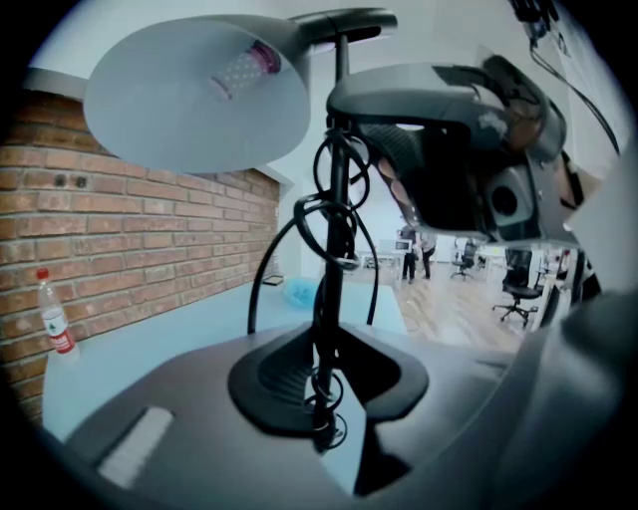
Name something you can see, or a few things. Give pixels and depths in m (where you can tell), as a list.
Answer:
- shade (199, 95)
- thin stem (333, 250): 0.099 m

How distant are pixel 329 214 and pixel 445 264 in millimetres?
5719

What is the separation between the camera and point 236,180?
691mm

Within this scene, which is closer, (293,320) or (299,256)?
(293,320)

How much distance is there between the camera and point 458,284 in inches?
114.06

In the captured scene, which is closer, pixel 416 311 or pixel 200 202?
pixel 200 202

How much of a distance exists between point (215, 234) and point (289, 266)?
0.585 m

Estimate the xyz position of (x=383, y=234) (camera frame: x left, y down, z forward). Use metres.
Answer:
(-1.947, -0.524, 4.394)

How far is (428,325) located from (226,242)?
2227 millimetres

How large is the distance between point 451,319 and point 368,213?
140.79 inches

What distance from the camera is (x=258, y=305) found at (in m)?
0.580

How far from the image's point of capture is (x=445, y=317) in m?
1.640

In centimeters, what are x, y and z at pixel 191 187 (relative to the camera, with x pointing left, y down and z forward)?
(51.7, -25.9, 47.3)

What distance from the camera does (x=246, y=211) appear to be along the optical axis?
0.792m

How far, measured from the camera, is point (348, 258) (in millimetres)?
98

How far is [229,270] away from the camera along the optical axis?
70.9 cm

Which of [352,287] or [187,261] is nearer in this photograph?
[187,261]

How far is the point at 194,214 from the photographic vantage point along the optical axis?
0.506 metres
